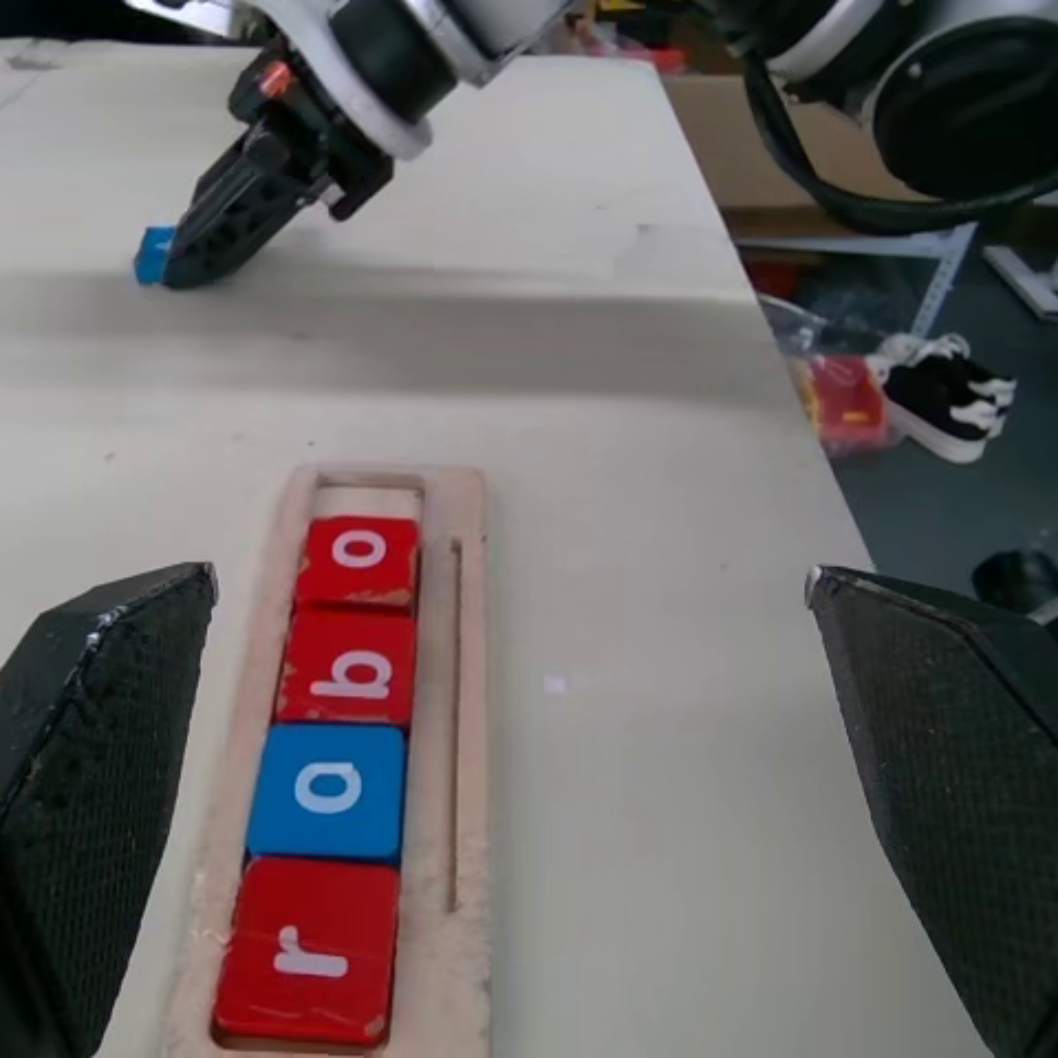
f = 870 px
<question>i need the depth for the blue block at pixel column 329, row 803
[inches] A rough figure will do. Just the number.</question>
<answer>7</answer>
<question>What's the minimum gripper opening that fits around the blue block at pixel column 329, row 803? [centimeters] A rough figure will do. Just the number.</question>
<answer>3</answer>
